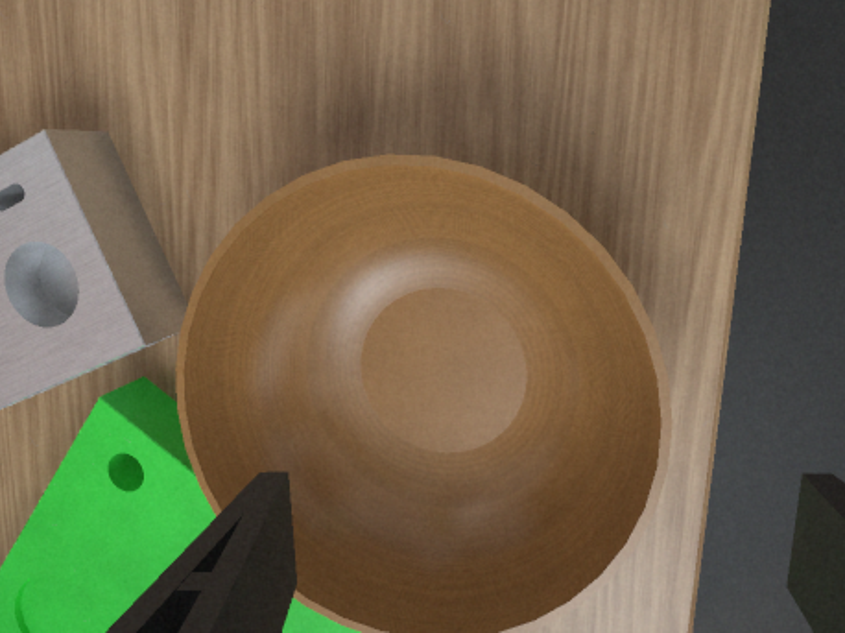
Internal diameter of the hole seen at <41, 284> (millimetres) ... 32
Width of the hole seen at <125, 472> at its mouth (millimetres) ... 16
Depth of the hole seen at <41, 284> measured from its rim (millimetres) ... 17
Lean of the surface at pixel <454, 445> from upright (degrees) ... 89
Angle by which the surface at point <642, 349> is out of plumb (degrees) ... 18
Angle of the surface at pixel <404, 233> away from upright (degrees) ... 51
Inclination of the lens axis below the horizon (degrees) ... 71
